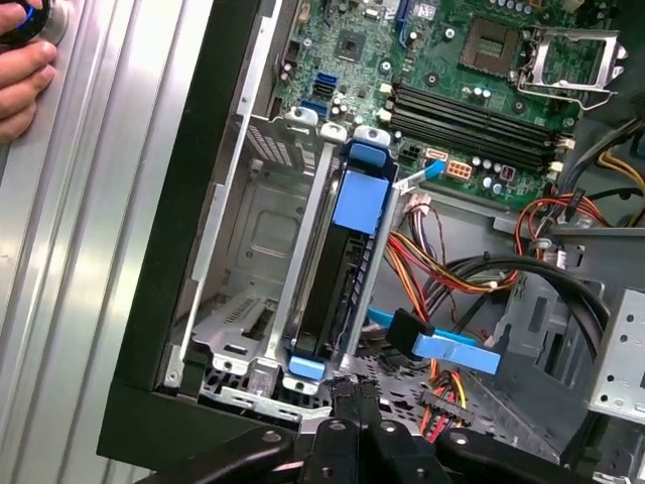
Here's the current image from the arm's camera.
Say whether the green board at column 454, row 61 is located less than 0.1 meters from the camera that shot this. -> no
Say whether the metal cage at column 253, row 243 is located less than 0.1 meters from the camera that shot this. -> no
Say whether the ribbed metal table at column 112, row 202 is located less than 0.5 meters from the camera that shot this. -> yes
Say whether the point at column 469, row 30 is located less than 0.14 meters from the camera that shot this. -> no
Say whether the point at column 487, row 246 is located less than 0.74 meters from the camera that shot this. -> yes
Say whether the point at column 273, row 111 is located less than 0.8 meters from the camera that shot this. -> yes
